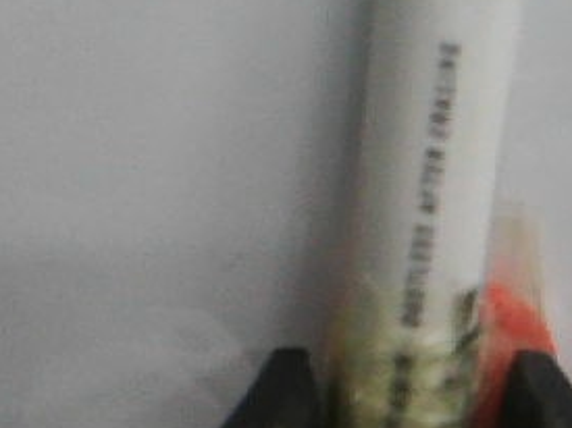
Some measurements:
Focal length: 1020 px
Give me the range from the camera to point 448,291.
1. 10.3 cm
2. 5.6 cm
1
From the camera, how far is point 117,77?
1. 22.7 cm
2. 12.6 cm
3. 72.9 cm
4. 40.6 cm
2
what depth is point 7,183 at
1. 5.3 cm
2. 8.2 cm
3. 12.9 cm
3
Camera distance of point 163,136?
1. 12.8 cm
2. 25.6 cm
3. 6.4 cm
1
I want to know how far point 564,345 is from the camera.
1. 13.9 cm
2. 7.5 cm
1
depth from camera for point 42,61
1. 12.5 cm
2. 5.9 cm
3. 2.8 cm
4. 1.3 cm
1
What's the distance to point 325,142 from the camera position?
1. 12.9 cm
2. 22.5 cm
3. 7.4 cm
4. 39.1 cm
1
